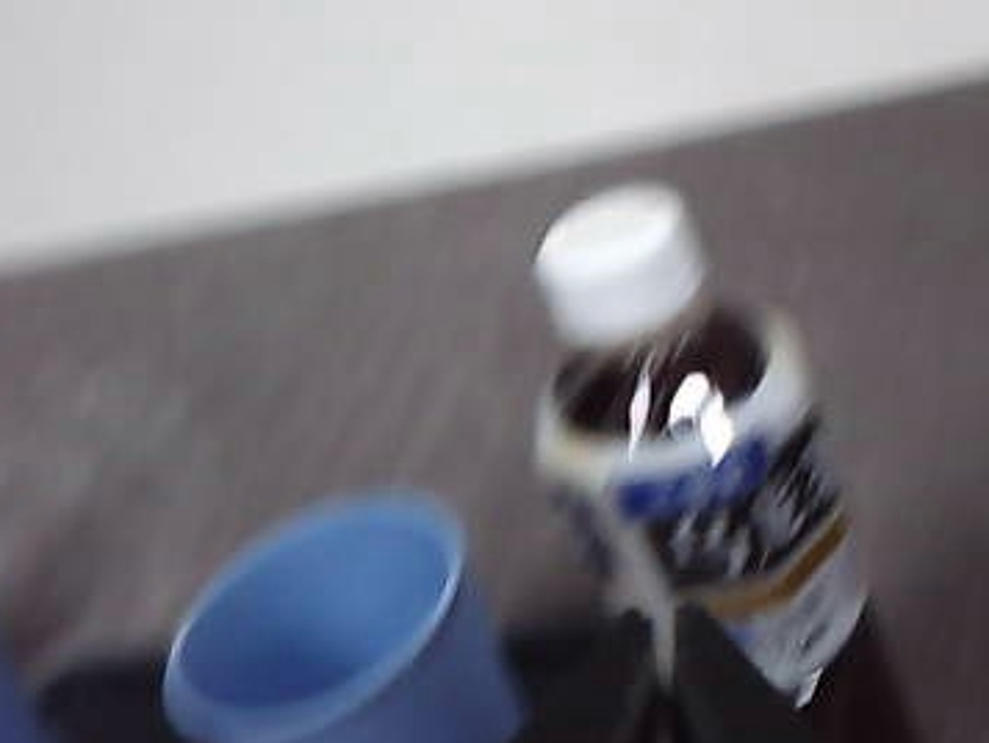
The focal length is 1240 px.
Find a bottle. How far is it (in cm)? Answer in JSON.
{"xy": [680, 456], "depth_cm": 24.5}
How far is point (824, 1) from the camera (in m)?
0.73
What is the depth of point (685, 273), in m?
0.24
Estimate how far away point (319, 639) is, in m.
0.38
